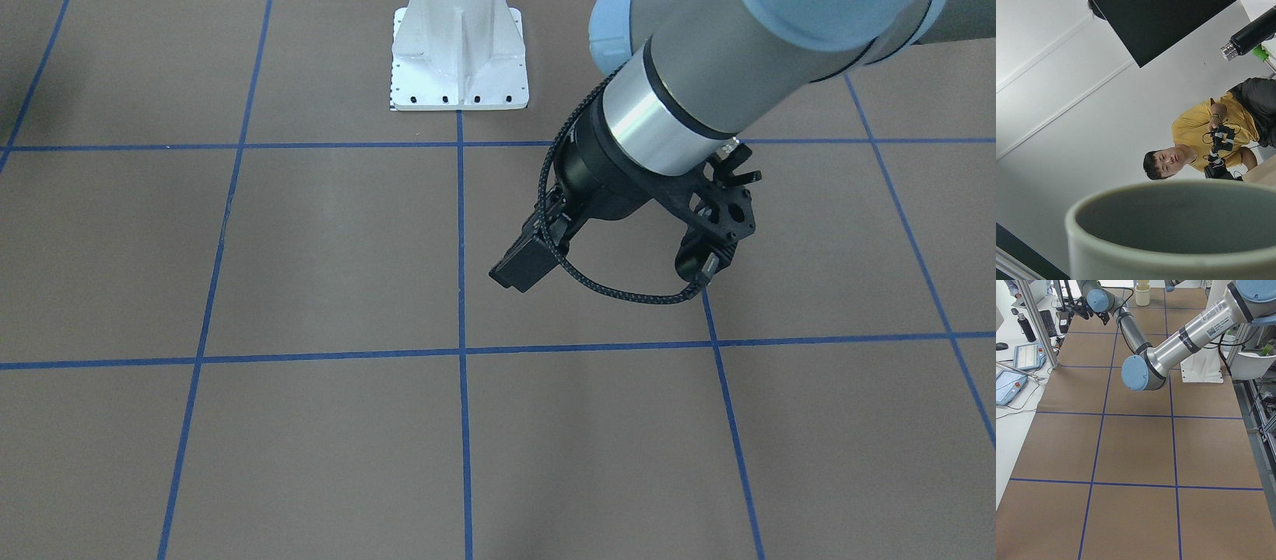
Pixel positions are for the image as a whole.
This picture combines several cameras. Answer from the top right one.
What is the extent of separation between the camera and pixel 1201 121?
2.158 meters

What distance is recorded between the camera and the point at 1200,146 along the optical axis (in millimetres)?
2183

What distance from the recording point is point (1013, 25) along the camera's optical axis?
2.512 metres

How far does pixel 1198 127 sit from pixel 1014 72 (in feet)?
4.814

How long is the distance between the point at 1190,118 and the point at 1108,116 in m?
0.847

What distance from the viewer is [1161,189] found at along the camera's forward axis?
0.146m

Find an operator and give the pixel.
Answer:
(1211, 139)

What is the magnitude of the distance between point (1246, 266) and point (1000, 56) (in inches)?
109.76

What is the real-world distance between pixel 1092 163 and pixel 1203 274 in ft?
9.653

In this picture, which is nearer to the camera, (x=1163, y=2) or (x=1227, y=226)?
(x=1227, y=226)

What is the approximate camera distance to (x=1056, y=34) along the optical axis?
100.32 inches

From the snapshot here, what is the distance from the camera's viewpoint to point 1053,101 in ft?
8.988

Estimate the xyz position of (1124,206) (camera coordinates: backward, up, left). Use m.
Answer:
(-0.141, -0.028, 0.005)

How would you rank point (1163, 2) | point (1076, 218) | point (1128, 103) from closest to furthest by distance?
point (1076, 218) → point (1163, 2) → point (1128, 103)

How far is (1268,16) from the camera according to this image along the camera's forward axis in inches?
39.54

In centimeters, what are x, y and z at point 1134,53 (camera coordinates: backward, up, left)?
(-74.1, 18.8, 0.2)

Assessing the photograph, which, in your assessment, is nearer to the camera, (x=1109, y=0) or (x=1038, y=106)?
(x=1109, y=0)

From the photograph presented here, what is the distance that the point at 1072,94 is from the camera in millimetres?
2727
